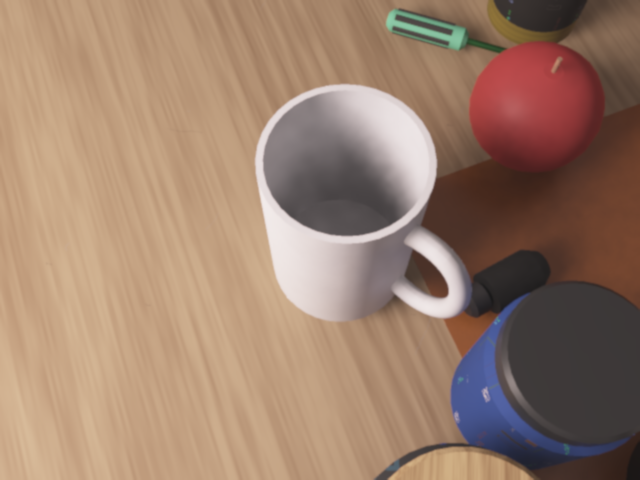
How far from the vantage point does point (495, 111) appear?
36.5 centimetres

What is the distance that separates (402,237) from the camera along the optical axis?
11.25 inches

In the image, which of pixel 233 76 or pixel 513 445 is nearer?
pixel 513 445

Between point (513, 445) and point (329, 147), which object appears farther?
point (329, 147)

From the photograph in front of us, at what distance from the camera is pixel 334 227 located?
0.392 metres

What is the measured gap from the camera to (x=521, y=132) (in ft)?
1.179

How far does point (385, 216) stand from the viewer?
0.391 meters

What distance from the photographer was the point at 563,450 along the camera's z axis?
0.867 feet

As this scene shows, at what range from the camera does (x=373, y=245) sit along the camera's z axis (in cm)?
27.6

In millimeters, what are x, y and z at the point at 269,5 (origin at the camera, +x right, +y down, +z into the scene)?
(-34, -159, 460)

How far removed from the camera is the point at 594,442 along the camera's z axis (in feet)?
0.817

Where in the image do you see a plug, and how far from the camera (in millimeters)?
(507, 282), 357 millimeters

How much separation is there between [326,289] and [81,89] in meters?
0.224

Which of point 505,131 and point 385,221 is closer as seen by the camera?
point 505,131

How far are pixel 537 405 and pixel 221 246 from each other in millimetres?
204

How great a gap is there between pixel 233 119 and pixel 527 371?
0.813 feet

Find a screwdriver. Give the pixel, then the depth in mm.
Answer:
(434, 31), 434 mm

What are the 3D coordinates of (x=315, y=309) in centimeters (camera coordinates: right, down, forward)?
(-0.2, 3.7, 36.2)

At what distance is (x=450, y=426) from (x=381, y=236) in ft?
0.442
